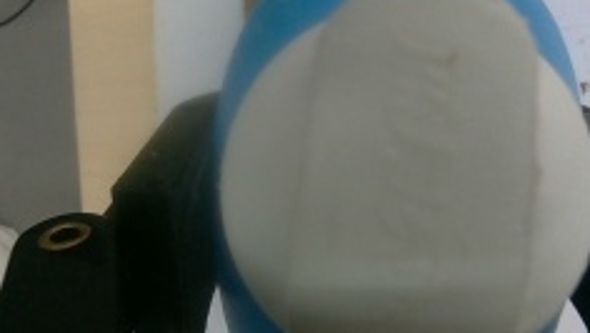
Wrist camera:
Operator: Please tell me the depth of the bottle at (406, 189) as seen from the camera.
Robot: 0.064 meters
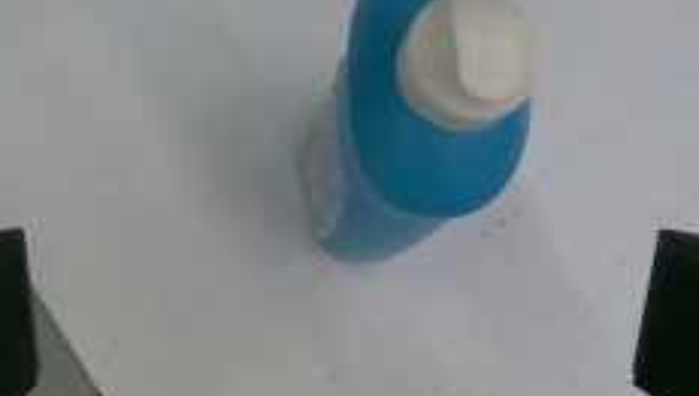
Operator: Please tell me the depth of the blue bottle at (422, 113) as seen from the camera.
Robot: 0.169 meters
